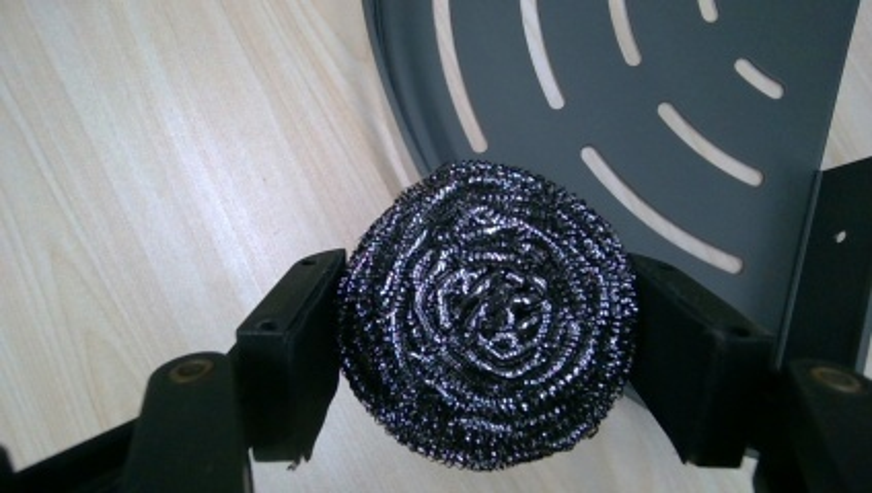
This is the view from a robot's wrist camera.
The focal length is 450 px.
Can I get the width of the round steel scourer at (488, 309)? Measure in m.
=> 0.048 metres
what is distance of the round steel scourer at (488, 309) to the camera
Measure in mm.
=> 67 millimetres
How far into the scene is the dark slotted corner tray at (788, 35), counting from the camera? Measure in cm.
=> 20.0 centimetres
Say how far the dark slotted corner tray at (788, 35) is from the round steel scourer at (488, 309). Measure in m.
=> 0.226 metres
